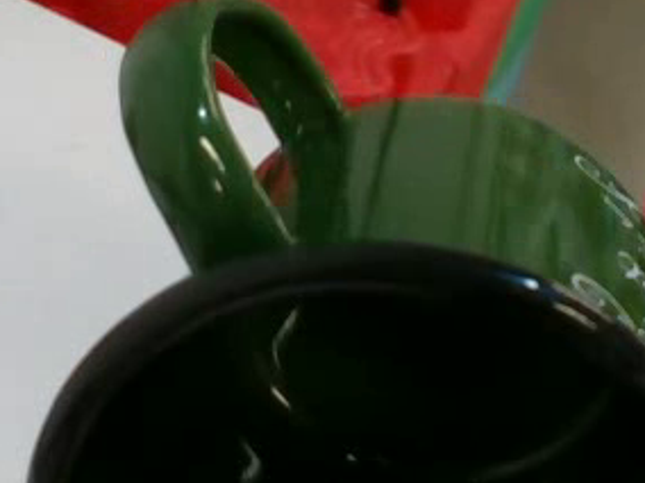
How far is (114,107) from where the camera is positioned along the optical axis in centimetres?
69.4

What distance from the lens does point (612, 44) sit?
1.873 m

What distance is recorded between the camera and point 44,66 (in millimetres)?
704

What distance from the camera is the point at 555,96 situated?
5.765ft

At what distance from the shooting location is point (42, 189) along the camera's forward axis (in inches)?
25.29

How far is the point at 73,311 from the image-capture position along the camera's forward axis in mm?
594

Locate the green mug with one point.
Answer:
(434, 323)
